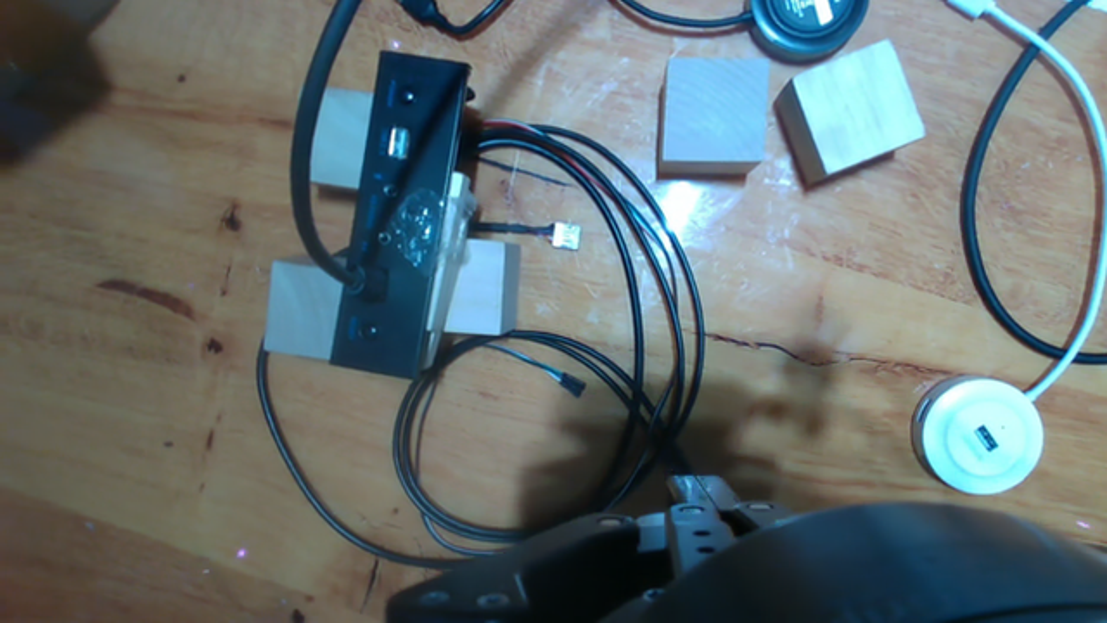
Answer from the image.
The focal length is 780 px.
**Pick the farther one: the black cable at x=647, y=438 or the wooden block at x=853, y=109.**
The black cable.

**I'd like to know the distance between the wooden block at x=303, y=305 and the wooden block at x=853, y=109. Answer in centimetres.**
28.5 centimeters.

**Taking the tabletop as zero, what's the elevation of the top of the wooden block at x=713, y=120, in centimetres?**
5.2 centimeters.

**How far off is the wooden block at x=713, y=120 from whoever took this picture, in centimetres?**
37.6 centimeters.

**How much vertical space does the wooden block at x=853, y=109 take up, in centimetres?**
4.9 centimeters.

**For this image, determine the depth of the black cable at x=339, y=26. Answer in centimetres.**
22.6 centimeters.

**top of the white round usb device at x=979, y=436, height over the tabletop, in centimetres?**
2.2 centimeters.

